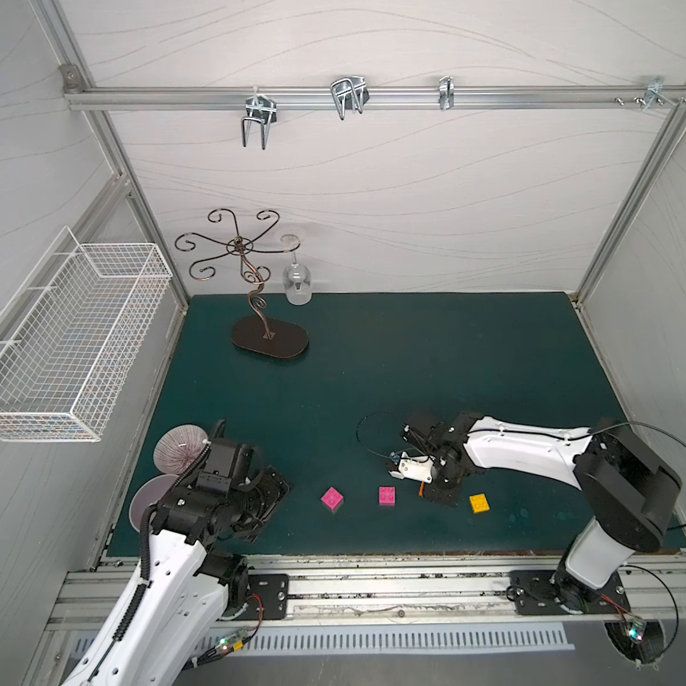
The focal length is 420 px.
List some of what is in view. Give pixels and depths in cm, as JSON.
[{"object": "pink lego brick", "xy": [332, 499], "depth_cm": 82.5}, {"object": "pink lego brick", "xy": [386, 495], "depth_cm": 85.3}, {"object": "yellow lego brick", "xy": [479, 502], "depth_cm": 85.6}, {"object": "aluminium top rail", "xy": [75, 98], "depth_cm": 78.8}, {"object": "white vent strip", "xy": [255, 640], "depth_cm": 71.2}, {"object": "brown metal cup stand", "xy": [260, 335], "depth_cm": 111.6}]
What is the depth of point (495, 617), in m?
0.737
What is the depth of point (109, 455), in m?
0.908
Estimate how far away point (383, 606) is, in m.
0.740
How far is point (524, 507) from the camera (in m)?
0.856
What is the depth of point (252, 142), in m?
0.756
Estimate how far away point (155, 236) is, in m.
1.074
